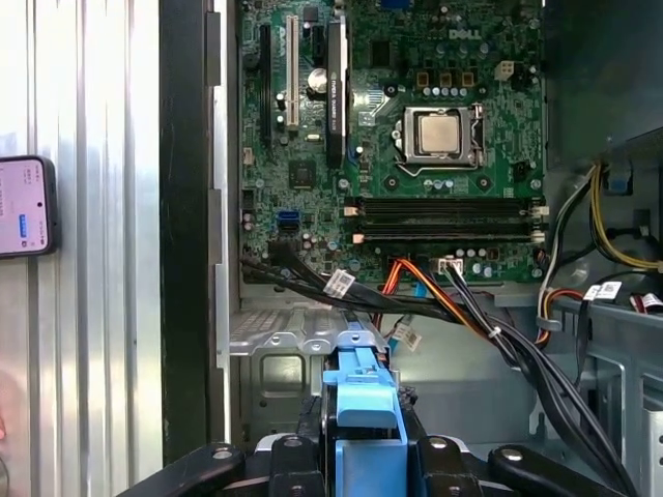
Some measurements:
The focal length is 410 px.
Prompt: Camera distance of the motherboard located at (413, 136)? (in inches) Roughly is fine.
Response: 13 in, roughly.

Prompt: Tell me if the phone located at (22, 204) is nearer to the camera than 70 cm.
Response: Yes.

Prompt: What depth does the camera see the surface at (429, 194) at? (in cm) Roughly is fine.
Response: I'd estimate 33 cm.

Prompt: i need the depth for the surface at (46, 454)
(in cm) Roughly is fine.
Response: Close to 34 cm.

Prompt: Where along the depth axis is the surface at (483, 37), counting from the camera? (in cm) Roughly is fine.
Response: The depth is 33 cm.

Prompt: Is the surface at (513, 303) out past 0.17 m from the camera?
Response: Yes.

